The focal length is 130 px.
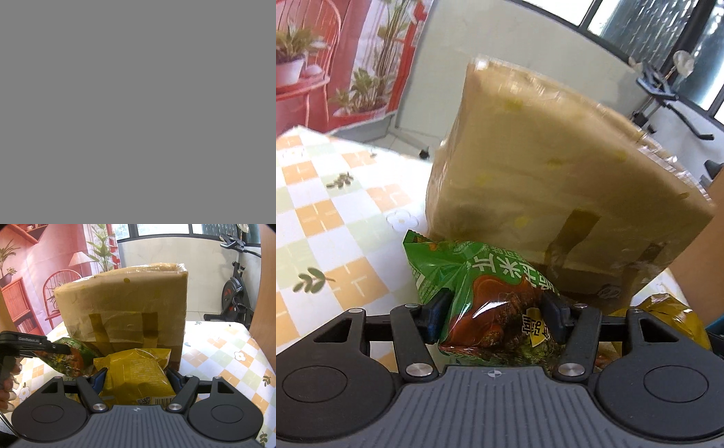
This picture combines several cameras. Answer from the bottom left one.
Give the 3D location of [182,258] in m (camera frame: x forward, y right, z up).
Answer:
(1.240, 0.533, 0.932)

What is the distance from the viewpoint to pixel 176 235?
3.787 feet

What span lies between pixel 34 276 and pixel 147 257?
124.4 cm

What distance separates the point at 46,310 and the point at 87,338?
89.6 centimetres

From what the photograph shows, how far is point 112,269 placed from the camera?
1232mm

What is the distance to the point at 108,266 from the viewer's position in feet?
3.897

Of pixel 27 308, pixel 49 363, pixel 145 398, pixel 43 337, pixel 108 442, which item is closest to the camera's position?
pixel 108 442

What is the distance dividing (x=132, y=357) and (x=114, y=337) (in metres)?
0.146

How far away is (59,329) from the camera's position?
0.574 m

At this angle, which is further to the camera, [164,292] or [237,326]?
[237,326]

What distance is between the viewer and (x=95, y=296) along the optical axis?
22.0 cm

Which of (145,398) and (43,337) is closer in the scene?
(145,398)

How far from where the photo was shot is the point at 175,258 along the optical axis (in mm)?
1259

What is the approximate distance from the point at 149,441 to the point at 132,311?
0.205 metres

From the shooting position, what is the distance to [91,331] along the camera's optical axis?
0.278m

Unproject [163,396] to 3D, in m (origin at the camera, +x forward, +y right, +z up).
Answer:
(0.100, 0.023, -0.049)

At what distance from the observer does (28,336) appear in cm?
14.2

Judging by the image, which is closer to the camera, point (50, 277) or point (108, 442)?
point (108, 442)

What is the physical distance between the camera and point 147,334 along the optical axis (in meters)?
0.243

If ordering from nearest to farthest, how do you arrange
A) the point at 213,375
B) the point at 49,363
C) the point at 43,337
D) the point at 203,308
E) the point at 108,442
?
1. the point at 108,442
2. the point at 43,337
3. the point at 49,363
4. the point at 213,375
5. the point at 203,308

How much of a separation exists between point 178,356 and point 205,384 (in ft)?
0.599

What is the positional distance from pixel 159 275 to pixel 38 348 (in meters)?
0.219

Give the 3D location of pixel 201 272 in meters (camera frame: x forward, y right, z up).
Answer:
(1.268, 0.772, 0.787)
